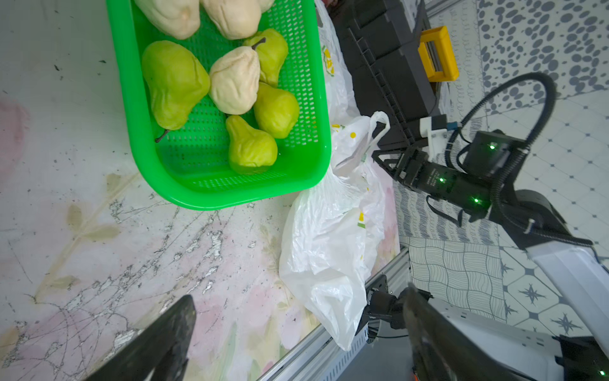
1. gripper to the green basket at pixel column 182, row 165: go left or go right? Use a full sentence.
Horizontally, the green basket at pixel column 182, row 165 is offset from the gripper to the left.
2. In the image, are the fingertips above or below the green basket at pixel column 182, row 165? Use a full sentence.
The fingertips appear below the green basket at pixel column 182, row 165 in the image.
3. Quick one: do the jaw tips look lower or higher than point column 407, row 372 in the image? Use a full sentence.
The jaw tips are higher in the image.
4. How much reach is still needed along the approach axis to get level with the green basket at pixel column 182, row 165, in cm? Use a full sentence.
The approach-axis offset between the TCP and the green basket at pixel column 182, row 165 is 20.8 cm.
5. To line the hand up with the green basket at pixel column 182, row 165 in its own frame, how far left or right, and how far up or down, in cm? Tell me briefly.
Move the gripper 15.9 cm left and 2.1 cm down.
